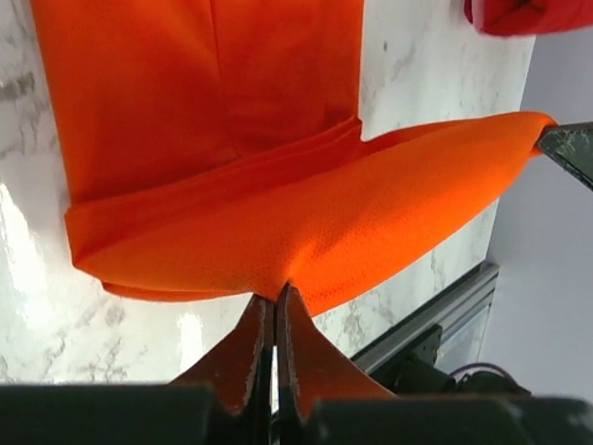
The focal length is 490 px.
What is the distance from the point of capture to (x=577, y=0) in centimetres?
42.4

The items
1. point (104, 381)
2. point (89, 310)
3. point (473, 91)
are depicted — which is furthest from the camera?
point (473, 91)

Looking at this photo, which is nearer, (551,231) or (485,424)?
(485,424)

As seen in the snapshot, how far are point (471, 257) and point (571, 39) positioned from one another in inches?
12.54

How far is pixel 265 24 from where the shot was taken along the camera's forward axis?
284 mm

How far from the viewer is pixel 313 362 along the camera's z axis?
0.279 feet

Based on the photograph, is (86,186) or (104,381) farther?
(104,381)

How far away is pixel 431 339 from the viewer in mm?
651

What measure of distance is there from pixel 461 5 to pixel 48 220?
41.4 centimetres

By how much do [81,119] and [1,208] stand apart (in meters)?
0.05

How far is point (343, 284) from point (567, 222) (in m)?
0.67

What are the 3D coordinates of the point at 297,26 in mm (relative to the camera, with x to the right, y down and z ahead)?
(1, -120, 300)

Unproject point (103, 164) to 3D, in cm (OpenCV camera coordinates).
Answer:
(-9.6, -2.9, 23.8)

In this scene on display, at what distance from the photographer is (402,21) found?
40.2 centimetres

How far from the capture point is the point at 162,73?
0.25m

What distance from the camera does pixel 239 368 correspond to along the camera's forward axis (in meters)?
0.08

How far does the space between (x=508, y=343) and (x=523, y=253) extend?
171 millimetres

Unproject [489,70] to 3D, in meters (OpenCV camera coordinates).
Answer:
(0.217, -0.171, 0.554)

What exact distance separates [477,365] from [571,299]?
0.20 meters

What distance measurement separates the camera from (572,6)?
42.6 centimetres

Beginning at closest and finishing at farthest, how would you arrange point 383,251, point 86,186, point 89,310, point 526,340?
point 383,251 → point 86,186 → point 89,310 → point 526,340

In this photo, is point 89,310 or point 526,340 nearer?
point 89,310

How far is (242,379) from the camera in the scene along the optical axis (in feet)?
0.25
